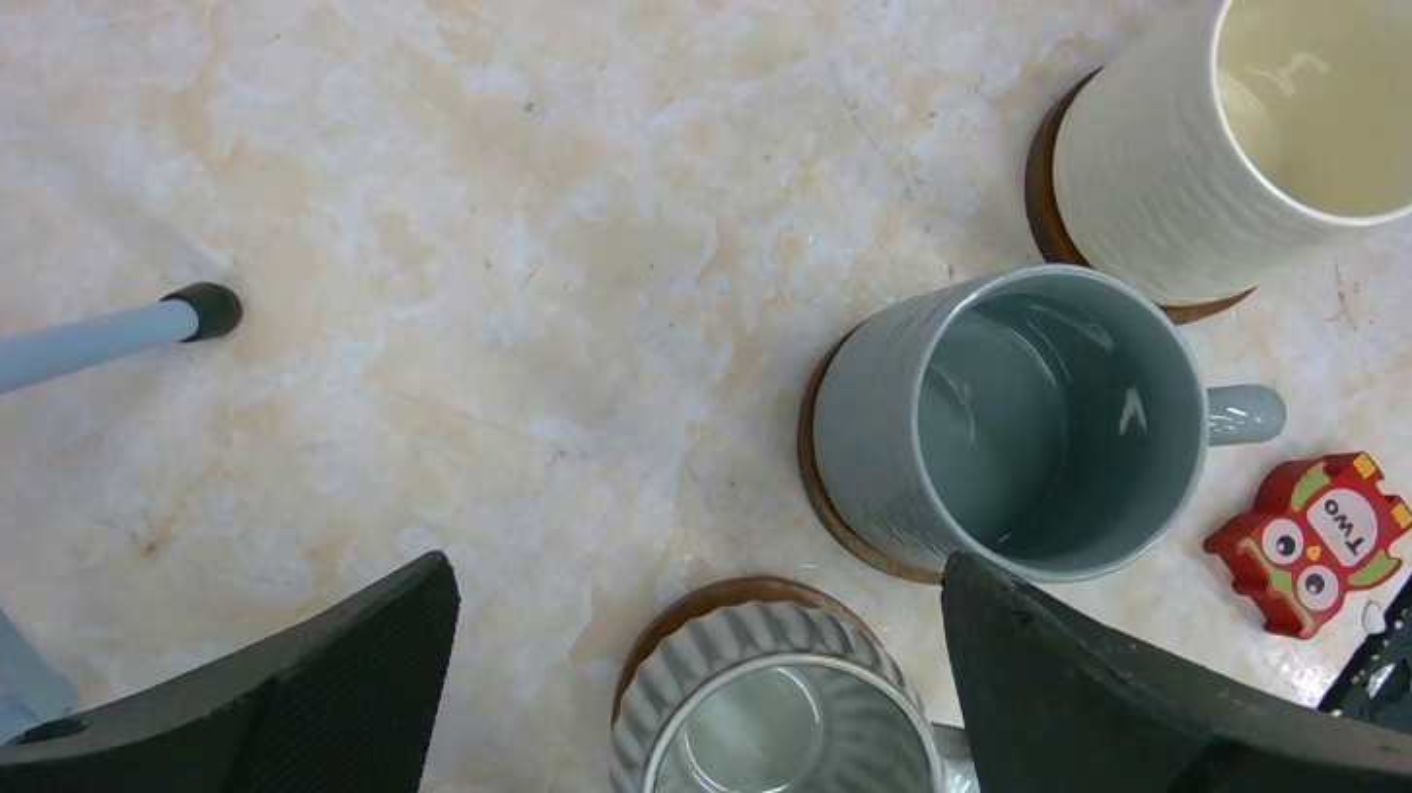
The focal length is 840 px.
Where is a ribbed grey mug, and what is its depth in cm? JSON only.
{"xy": [1020, 422], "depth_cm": 32.0}
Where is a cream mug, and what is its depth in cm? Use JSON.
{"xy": [1282, 125], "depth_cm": 31.0}
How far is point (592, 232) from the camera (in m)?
0.322
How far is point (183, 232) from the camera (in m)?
0.307
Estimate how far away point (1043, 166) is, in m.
0.329
